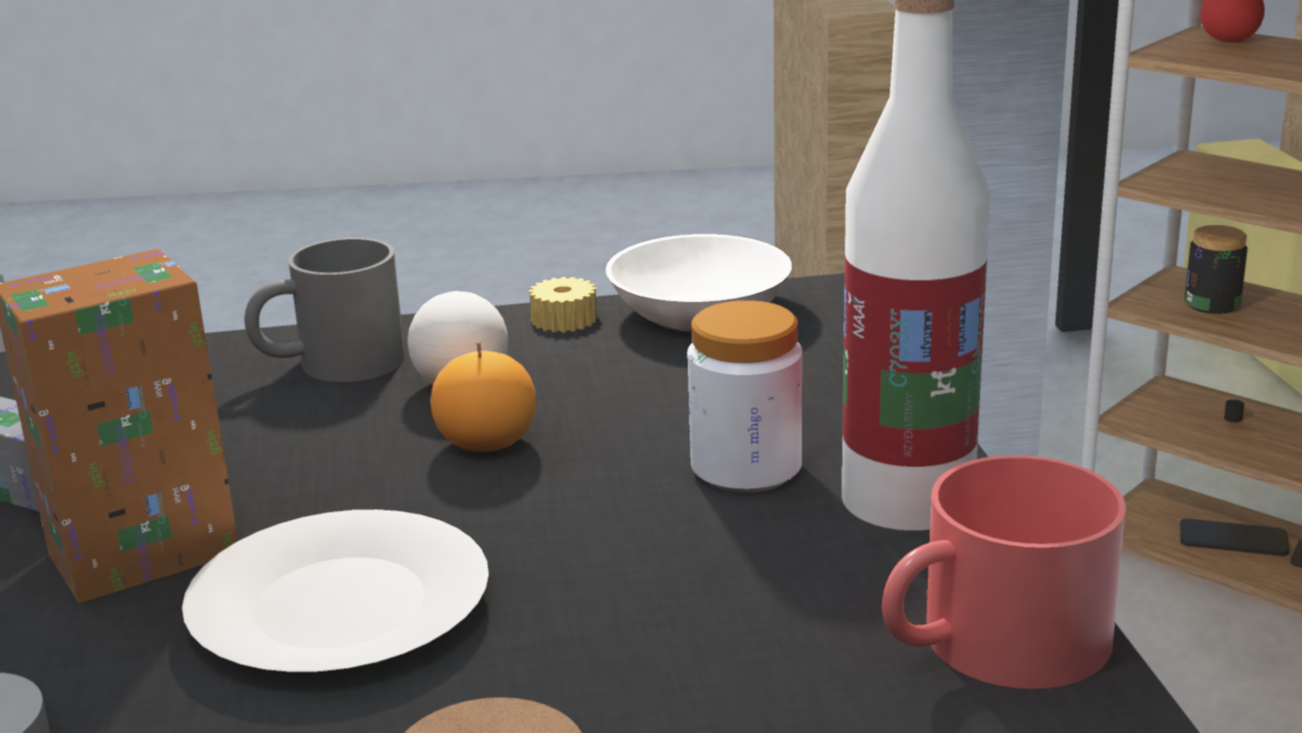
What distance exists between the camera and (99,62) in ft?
13.525

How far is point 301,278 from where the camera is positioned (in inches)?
43.84

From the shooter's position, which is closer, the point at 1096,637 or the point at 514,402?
the point at 1096,637

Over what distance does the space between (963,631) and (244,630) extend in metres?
0.359

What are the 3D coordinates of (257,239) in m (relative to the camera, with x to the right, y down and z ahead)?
(-0.933, -0.301, 3.934)

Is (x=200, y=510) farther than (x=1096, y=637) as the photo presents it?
Yes

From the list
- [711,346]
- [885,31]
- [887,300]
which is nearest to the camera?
[887,300]

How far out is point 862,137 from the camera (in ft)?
10.358

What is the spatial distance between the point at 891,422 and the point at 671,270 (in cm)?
38.7

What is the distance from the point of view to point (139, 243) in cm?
393.9

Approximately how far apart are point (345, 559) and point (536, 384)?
246 mm

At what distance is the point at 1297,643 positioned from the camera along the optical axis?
89.64 inches

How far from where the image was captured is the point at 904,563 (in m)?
0.774

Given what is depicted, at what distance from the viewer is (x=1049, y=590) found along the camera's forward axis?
766 millimetres

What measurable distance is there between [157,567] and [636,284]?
45.3 cm

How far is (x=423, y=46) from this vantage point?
414.6cm

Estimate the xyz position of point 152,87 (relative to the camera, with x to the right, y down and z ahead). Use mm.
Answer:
(-1246, -697, 4155)
